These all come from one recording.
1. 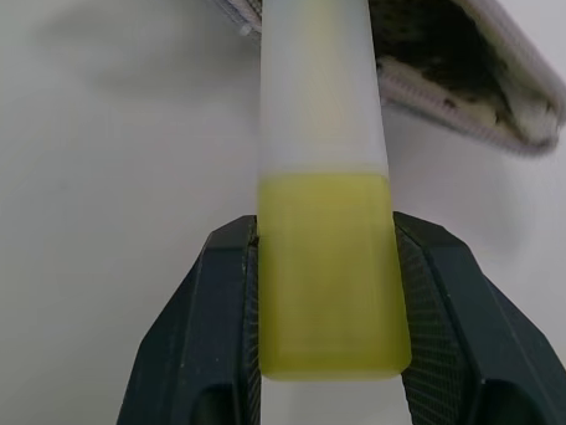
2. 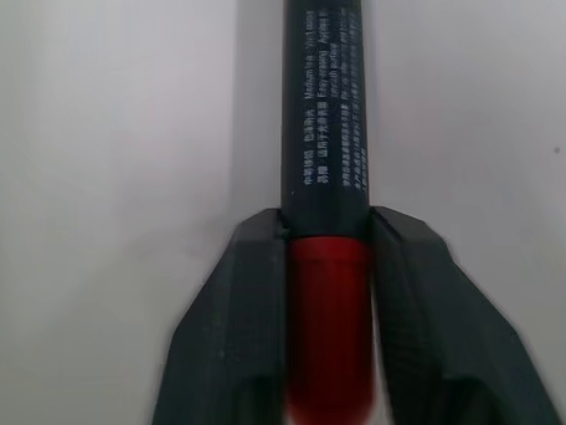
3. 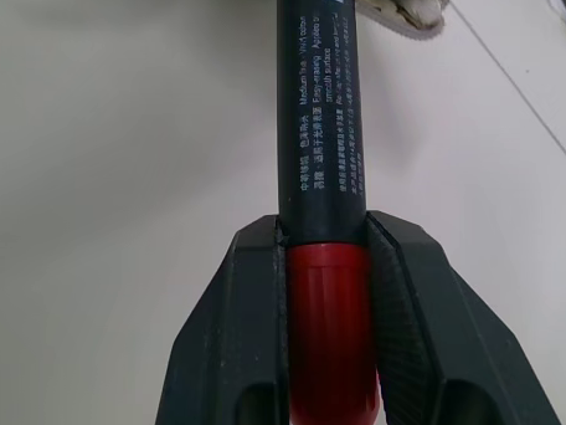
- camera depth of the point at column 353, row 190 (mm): 91
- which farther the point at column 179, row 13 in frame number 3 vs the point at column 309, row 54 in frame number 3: point at column 179, row 13 in frame number 3
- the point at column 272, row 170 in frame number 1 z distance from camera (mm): 91
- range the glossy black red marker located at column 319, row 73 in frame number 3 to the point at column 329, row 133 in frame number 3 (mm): 12
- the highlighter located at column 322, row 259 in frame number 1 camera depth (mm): 83
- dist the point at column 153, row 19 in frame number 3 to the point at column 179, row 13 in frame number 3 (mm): 11
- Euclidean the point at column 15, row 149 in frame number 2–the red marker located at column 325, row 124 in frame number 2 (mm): 68
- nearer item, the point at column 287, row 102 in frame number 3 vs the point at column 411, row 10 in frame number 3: point at column 287, row 102 in frame number 3
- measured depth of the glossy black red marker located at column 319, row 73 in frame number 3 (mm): 94
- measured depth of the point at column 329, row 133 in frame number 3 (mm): 91
